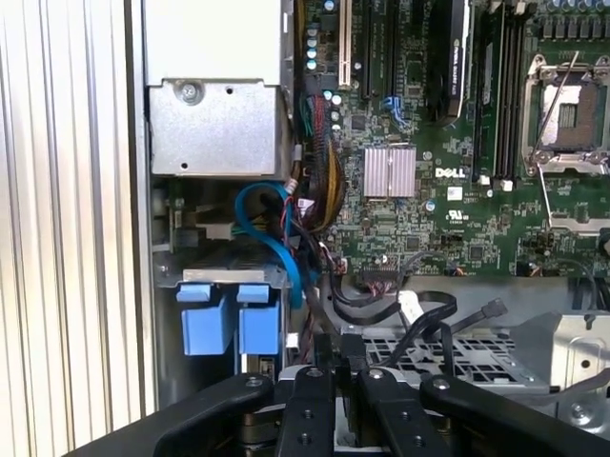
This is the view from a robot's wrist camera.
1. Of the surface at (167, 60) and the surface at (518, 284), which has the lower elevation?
The surface at (518, 284)
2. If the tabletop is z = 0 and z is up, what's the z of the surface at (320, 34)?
0.020 m
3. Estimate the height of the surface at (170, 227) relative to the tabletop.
0.139 m
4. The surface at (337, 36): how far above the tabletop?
0.022 m
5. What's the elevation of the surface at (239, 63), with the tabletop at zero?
0.162 m
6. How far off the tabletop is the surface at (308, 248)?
0.088 m
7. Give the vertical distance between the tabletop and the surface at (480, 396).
0.255 m
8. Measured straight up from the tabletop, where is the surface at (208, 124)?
0.161 m
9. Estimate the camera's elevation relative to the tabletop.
0.349 m
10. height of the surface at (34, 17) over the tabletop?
0.000 m
